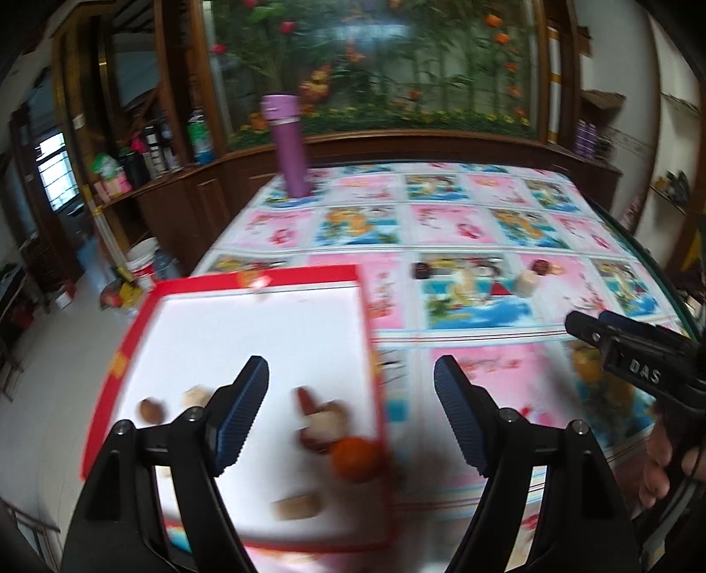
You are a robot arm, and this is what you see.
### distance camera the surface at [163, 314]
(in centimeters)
Looks like 28 centimeters.

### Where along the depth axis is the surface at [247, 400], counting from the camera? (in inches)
About 3 inches from the camera.

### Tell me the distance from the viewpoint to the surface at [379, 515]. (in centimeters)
It's 13 centimeters away.

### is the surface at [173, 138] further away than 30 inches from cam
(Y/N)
Y.

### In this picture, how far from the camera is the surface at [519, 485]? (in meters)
0.04 meters, roughly.

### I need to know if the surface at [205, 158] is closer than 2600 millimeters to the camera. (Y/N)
Y.

